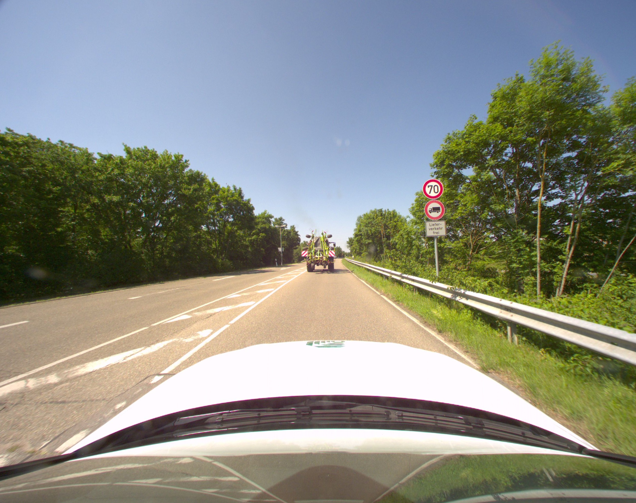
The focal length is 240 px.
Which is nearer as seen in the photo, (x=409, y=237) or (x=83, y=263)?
(x=83, y=263)

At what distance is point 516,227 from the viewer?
10.5m

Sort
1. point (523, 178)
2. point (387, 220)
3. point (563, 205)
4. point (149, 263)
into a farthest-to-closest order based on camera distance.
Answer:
point (387, 220)
point (149, 263)
point (523, 178)
point (563, 205)

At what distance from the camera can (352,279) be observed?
44.6 feet

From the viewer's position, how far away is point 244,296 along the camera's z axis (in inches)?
342

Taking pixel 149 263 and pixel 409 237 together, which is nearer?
pixel 149 263

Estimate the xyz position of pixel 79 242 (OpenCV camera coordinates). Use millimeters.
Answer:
(-18520, -580, 18117)

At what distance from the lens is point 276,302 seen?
748 centimetres

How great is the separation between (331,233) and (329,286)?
8.36 meters

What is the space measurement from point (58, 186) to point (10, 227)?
305cm

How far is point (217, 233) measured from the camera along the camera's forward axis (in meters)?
31.2

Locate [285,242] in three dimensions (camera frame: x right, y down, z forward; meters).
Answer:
(-9.23, -1.79, 59.32)

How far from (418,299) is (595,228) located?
29.7 ft

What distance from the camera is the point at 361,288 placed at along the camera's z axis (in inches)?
389

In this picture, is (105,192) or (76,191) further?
(105,192)

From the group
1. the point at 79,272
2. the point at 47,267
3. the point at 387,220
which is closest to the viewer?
the point at 47,267

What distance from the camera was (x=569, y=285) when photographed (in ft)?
33.5

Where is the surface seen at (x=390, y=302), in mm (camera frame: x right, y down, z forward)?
(1997, 1533, 7026)

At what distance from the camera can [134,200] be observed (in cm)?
1660

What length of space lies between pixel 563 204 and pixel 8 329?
1885 centimetres

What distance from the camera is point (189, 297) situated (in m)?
8.86

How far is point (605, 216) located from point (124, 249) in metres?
27.8

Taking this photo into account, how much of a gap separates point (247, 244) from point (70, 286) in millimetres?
24393
